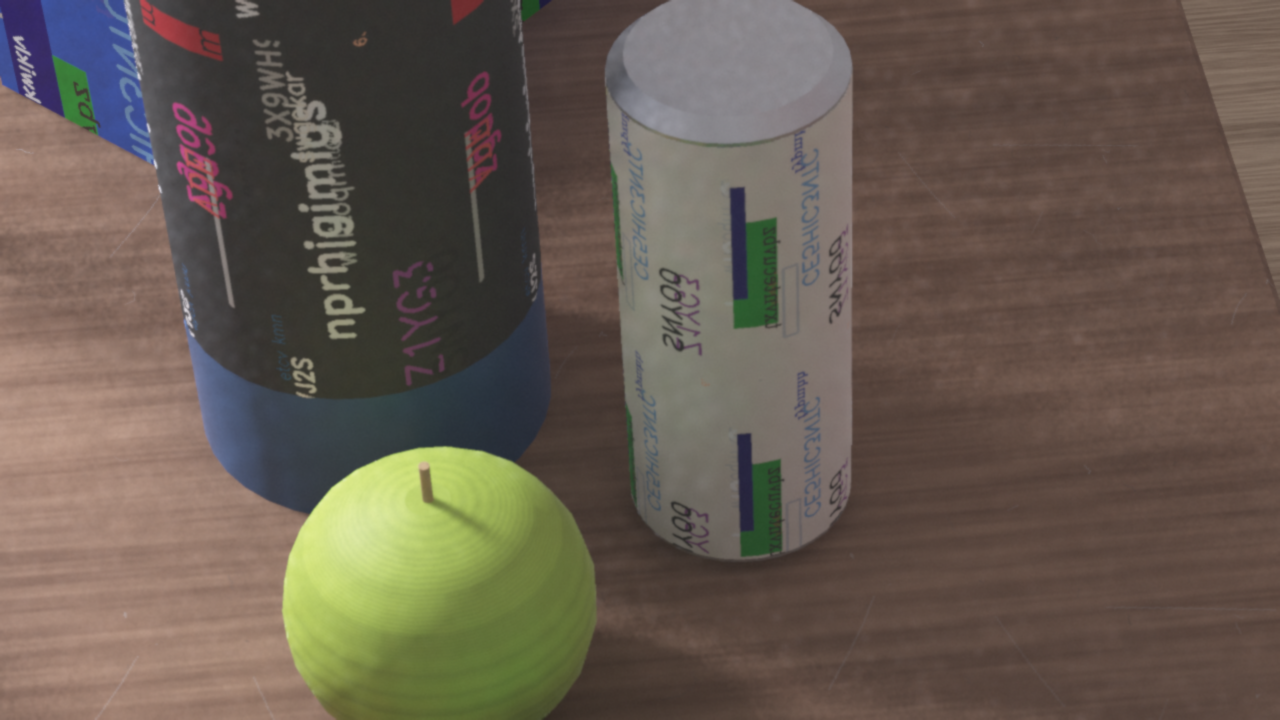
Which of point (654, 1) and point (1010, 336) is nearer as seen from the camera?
point (1010, 336)

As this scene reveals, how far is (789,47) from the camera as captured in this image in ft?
2.25

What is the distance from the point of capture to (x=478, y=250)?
736 mm

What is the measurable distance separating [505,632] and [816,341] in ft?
0.32

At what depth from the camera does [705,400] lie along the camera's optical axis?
0.72 metres

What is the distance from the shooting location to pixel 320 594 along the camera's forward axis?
0.69 m

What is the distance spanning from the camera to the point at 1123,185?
0.86m

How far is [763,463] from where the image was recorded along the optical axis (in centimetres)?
73.3

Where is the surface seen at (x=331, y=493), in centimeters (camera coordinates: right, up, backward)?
(-6.8, -2.9, -70.6)

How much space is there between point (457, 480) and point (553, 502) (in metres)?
0.02

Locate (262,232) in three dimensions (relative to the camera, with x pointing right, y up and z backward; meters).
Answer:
(-0.084, 0.029, -0.718)

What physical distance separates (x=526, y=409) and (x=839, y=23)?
189mm

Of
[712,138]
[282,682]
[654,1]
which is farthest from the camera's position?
[654,1]

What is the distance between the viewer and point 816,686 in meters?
0.73

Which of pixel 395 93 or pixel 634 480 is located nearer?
pixel 395 93

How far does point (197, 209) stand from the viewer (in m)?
0.72

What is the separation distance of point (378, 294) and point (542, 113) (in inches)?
6.82
